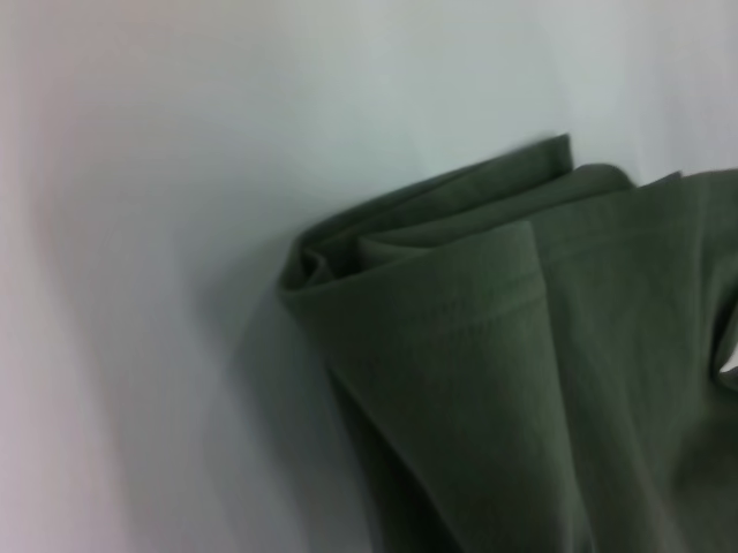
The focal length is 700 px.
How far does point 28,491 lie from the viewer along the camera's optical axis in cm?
14.3

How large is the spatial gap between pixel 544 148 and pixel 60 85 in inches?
8.35

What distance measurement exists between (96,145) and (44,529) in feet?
0.278

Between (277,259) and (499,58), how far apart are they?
0.160 meters

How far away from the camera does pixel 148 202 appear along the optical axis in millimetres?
172

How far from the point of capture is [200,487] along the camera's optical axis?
0.169m

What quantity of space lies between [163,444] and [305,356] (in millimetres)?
49

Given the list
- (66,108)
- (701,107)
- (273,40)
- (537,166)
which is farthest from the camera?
(701,107)

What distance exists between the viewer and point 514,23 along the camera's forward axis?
0.315 meters

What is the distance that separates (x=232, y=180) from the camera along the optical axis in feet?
0.626

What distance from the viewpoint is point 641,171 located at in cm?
39.0

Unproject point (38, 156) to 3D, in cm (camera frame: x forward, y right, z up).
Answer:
(15.5, -7.1, 2.7)

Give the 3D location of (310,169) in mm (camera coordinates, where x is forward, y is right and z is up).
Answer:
(212, -15, 34)

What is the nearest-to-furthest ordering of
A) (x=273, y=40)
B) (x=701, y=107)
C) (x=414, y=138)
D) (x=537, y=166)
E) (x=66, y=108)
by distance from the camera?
(x=66, y=108) < (x=273, y=40) < (x=414, y=138) < (x=537, y=166) < (x=701, y=107)

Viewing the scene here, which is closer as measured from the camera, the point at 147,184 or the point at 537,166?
the point at 147,184

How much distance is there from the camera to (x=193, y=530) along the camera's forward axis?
0.166 m

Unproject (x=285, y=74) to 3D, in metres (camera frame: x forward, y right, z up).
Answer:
(0.211, -0.023, 0.062)

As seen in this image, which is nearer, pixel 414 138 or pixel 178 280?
pixel 178 280

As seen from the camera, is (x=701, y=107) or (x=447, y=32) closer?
(x=447, y=32)

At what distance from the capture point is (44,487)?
145 mm

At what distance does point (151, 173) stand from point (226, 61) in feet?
0.142

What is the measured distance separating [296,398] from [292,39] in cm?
10.8

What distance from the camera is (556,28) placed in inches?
13.50
